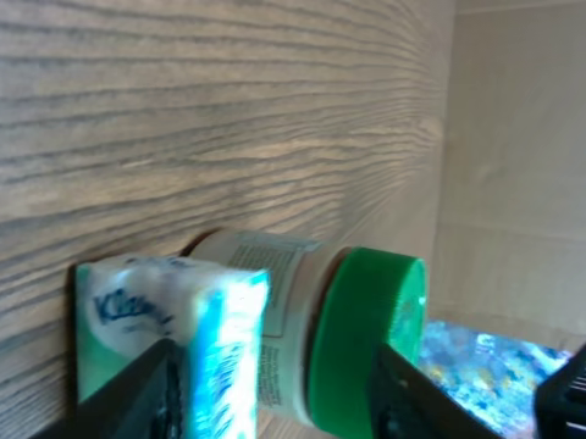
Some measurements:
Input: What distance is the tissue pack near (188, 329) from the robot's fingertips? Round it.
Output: 0.02m
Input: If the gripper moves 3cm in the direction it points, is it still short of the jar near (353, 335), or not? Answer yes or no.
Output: no
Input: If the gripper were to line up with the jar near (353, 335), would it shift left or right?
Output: right
